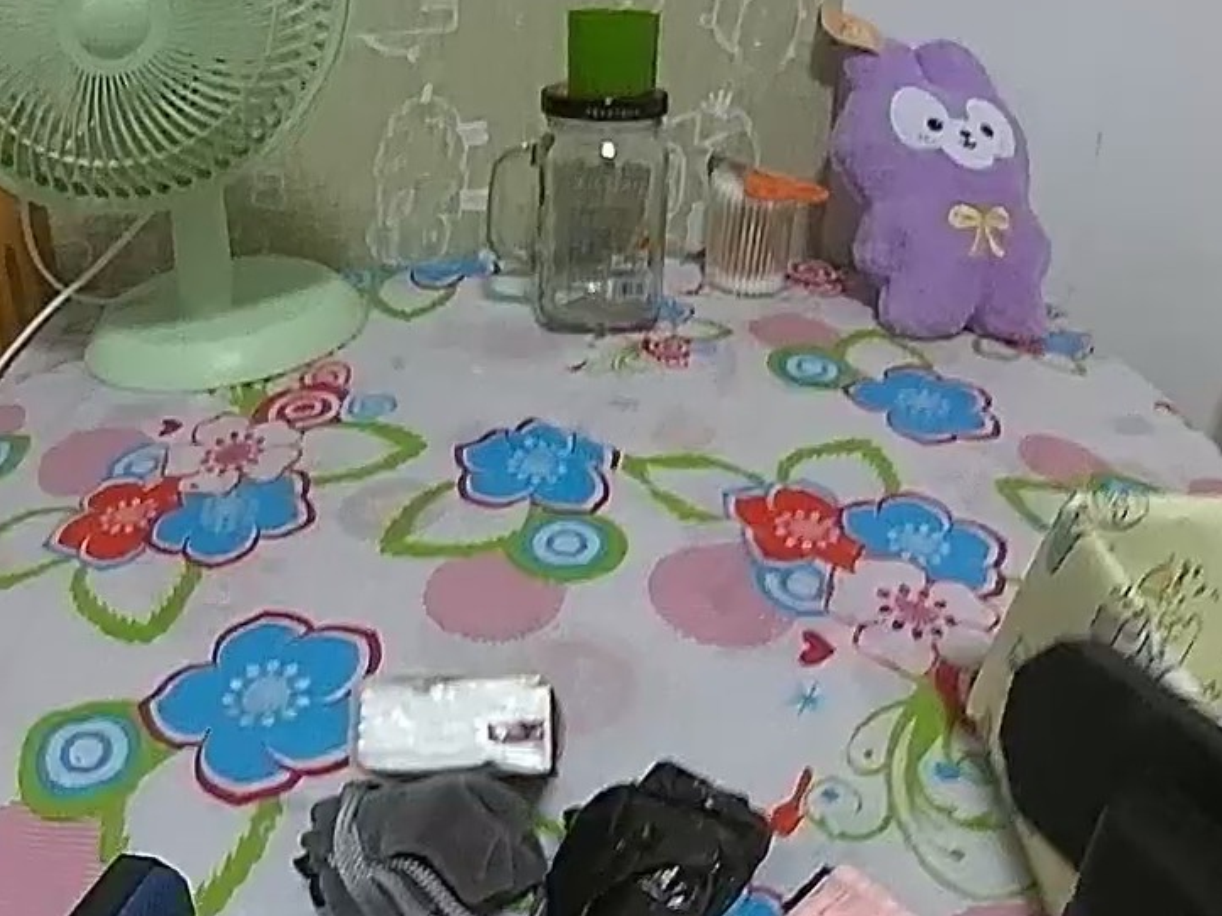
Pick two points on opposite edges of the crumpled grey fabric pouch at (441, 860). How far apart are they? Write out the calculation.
Physical size ~ 6.3 cm
Endpoints: (310, 823), (542, 889)
Size in the image = sqrt((542 - 310)**2 + (889 - 823)**2) = 241 px
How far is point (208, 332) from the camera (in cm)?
54.1
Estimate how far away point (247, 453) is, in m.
0.476
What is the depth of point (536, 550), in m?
0.418
